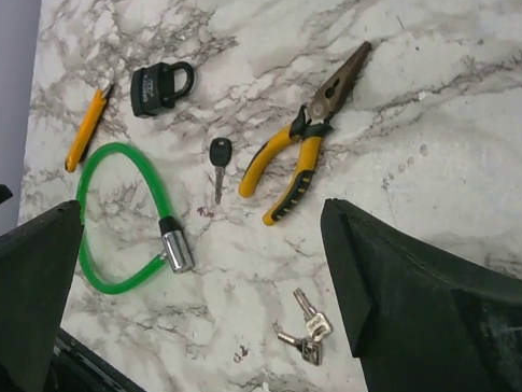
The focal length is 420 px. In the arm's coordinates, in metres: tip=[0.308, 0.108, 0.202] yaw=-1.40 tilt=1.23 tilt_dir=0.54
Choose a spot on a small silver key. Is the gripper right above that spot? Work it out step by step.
Small silver key: at (311, 349)
Where the gripper would land: (416, 220)
Error right in the picture: about -0.088 m
Error up in the picture: about -0.093 m
Picture right, in the arm's axes = (cos(yaw), sin(yaw)) = (cos(-1.40), sin(-1.40)) = (0.170, -0.985)
Picture up, in the arm's axes = (-sin(yaw), cos(yaw)) = (0.985, 0.170)
Move = error right * picture right + error up * picture up = -0.088 * (0.170, -0.985) + (-0.093) * (0.985, 0.170) = (-0.107, 0.071) m
Target = tip + move = (0.308, 0.108) + (-0.107, 0.071) = (0.201, 0.179) m
Length of the move = sqrt((-0.107)^2 + 0.071^2) = 0.128 m
Lined up (within 0.02 m)? 0.128 >= 0.02, so no
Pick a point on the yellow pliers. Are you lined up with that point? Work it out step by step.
Yellow pliers: at (309, 127)
Where the gripper would land: (416, 220)
Error right in the picture: about -0.067 m
Error up in the picture: about 0.075 m
Picture right, in the arm's axes = (cos(yaw), sin(yaw)) = (cos(-1.40), sin(-1.40)) = (0.170, -0.985)
Picture up, in the arm's axes = (-sin(yaw), cos(yaw)) = (0.985, 0.170)
Move = error right * picture right + error up * picture up = -0.067 * (0.170, -0.985) + 0.075 * (0.985, 0.170) = (0.062, 0.079) m
Target = tip + move = (0.308, 0.108) + (0.062, 0.079) = (0.370, 0.187) m
Length of the move = sqrt(0.062^2 + 0.079^2) = 0.100 m
Lined up (within 0.02 m)? 0.100 >= 0.02, so no
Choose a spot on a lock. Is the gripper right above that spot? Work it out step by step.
Lock: at (154, 96)
Where the gripper would land: (416, 220)
Error right in the picture: about -0.254 m
Error up in the picture: about 0.145 m
Picture right, in the arm's axes = (cos(yaw), sin(yaw)) = (cos(-1.40), sin(-1.40)) = (0.170, -0.985)
Picture up, in the arm's axes = (-sin(yaw), cos(yaw)) = (0.985, 0.170)
Move = error right * picture right + error up * picture up = -0.254 * (0.170, -0.985) + 0.145 * (0.985, 0.170) = (0.100, 0.275) m
Target = tip + move = (0.308, 0.108) + (0.100, 0.275) = (0.408, 0.383) m
Length of the move = sqrt(0.100^2 + 0.275^2) = 0.293 m
Lined up (within 0.02 m)? 0.293 >= 0.02, so no
